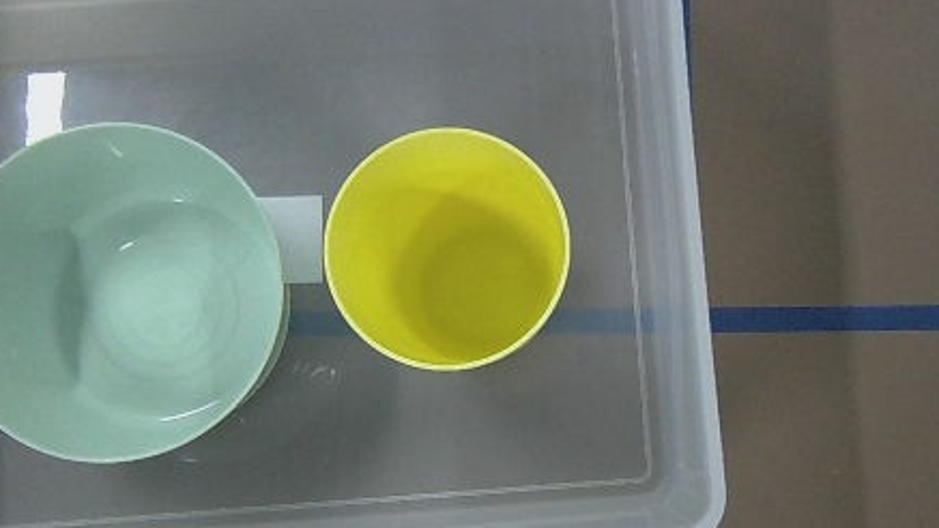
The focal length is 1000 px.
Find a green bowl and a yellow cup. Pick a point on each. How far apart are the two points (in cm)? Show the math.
Green bowl: pixel (112, 297), depth ≈ 38.9 cm
Yellow cup: pixel (445, 232), depth ≈ 38.5 cm
Difference in the image plane ≈ 13.3 cm
Depth difference = 38.9 − 38.5 = 0.4 cm
Total distance = √(difference in the image plane² + depth difference²) = √(13.3² + 0.4²) = 13.3 cm
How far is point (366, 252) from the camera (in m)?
0.343
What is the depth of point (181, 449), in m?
0.389
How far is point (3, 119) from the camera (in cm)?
39.8
